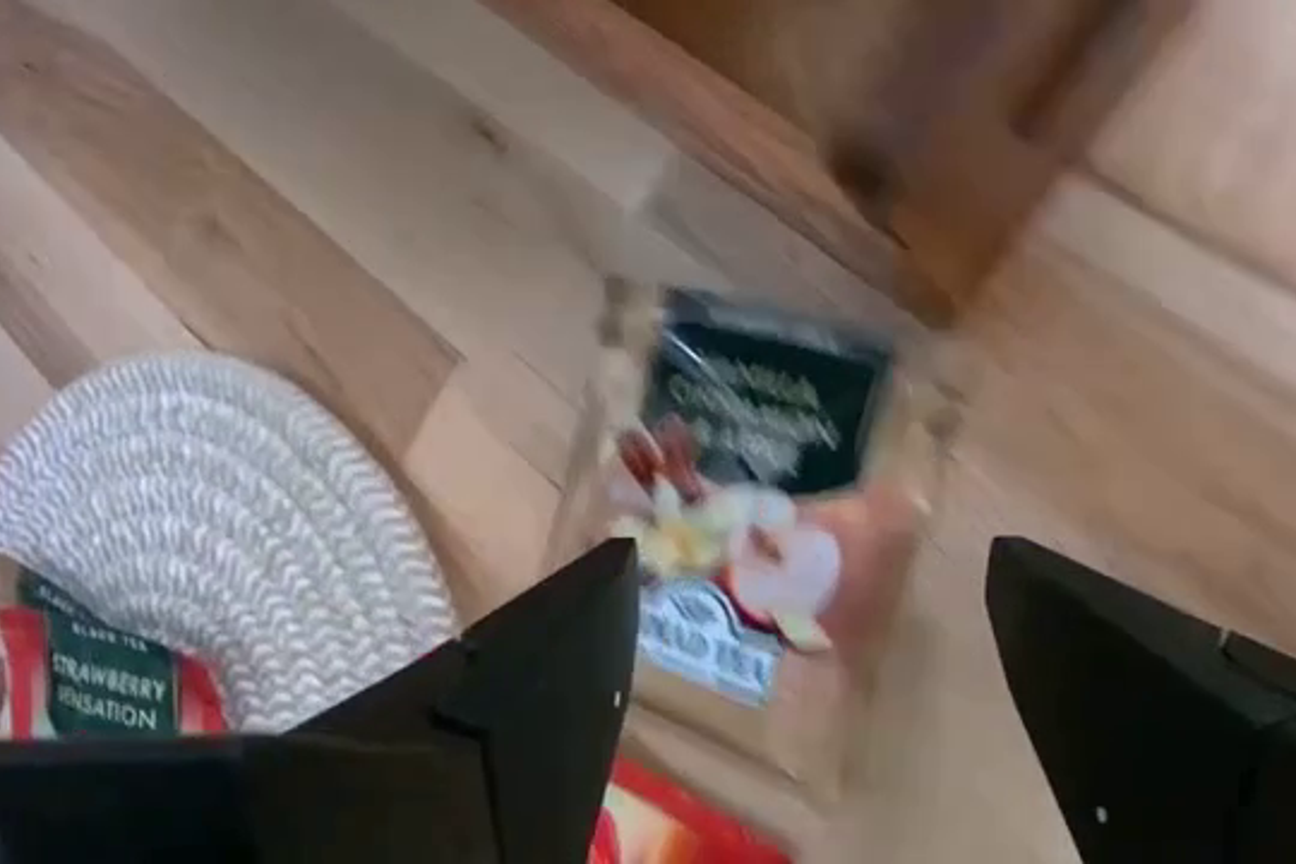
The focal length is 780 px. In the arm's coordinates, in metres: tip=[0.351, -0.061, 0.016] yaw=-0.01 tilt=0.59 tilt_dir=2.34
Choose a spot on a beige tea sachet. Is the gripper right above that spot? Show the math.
Beige tea sachet: pixel (745, 541)
Going straight down, the gripper lands at: (873, 551)
Gap right in the picture ≈ -0.022 m
Gap up in the picture ≈ 0.001 m
Picture right, in the arm's axes = (cos(yaw), sin(yaw)) = (cos(-0.01), sin(-0.01)) = (1.000, -0.010)
Picture up, in the arm's axes = (-sin(yaw), cos(yaw)) = (0.010, 1.000)
Move = gap right × picture right + gap up × picture up = -0.022 × (1.000, -0.010) + 0.001 × (0.010, 1.000) = (-0.022, 0.001) m
New position = tip + move = (0.351, -0.061) + (-0.022, 0.001) = (0.329, -0.060) m
Length of the move = √((-0.022)² + 0.001²) = 0.022 m
Lined up (within 0.02 m)? 0.022 ≥ 0.02, so no
